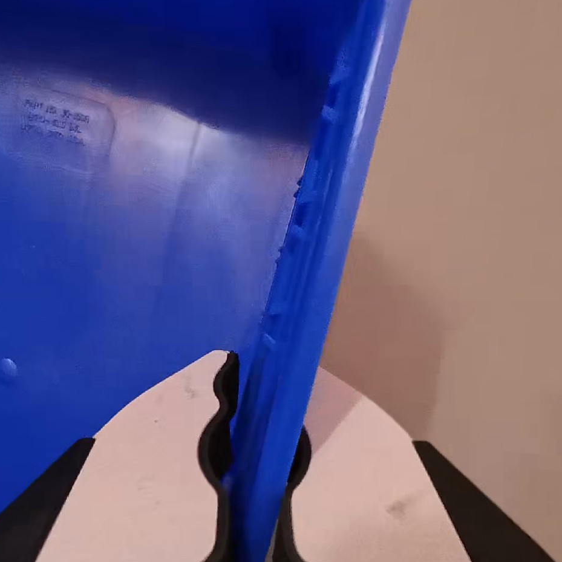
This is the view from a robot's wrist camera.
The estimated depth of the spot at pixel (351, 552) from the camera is 6.6cm.
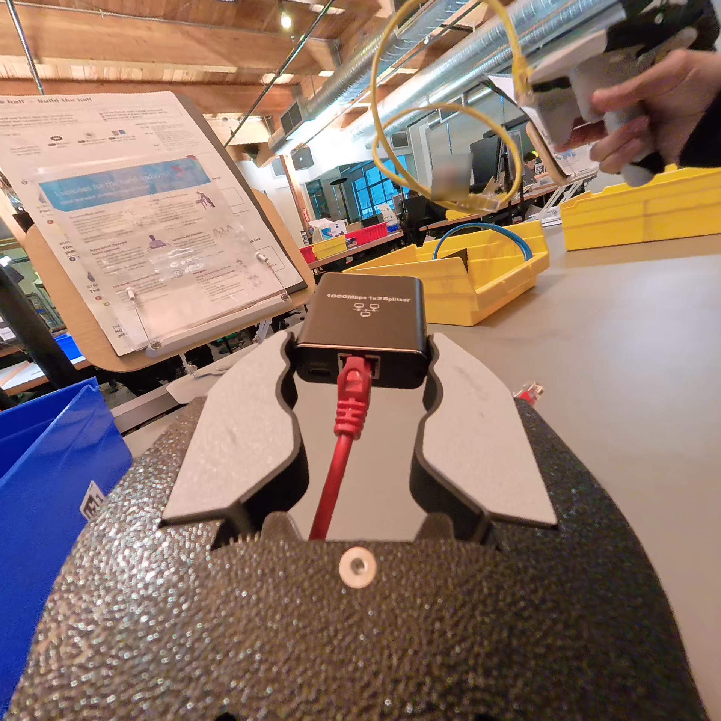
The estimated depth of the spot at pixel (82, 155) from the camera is 44.5cm.
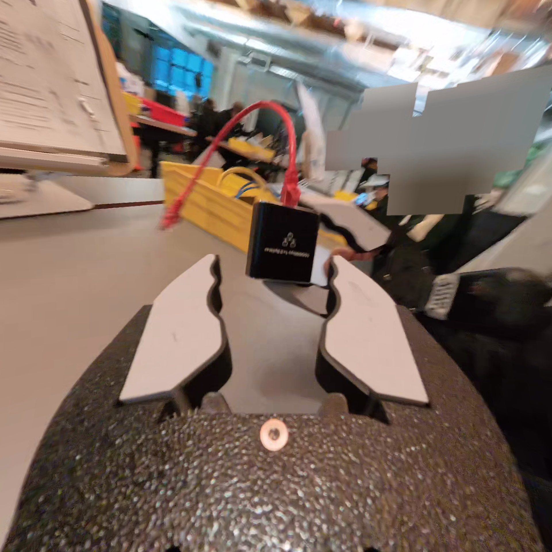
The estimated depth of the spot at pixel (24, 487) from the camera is 13.7cm.
